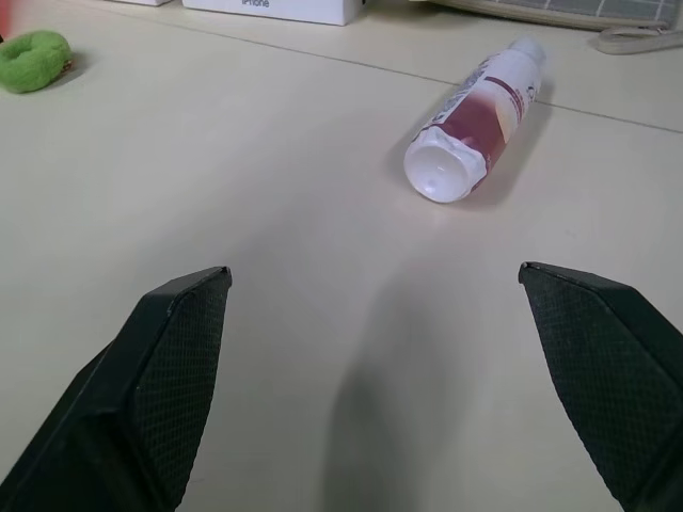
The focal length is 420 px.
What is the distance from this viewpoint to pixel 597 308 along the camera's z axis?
0.07 metres

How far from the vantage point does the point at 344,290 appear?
16.7 centimetres

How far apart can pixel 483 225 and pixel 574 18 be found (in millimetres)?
253

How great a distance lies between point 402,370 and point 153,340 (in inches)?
3.81

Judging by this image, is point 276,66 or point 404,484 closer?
point 404,484

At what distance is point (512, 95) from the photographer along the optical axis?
206 mm

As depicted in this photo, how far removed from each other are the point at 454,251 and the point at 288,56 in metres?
0.23

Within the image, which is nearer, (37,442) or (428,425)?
(37,442)

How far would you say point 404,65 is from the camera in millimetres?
311

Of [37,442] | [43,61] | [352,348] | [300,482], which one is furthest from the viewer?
[43,61]

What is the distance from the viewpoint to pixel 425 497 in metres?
0.12

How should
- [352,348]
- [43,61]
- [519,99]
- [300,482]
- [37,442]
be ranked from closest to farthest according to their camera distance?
[37,442] < [300,482] < [352,348] < [519,99] < [43,61]

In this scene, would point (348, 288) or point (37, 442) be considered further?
point (348, 288)

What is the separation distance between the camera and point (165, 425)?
6.4 cm

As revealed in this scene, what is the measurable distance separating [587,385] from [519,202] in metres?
0.14

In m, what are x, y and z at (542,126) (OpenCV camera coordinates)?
(0.123, -0.077, 0.249)

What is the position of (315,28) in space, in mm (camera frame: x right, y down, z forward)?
(-19, -201, 371)

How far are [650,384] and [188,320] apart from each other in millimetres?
74

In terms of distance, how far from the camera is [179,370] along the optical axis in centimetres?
7.0

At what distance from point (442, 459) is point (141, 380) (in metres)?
0.10

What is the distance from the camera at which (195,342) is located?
77 millimetres

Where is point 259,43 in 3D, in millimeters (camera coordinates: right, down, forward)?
(-66, -179, 354)

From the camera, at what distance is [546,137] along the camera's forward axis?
0.24m
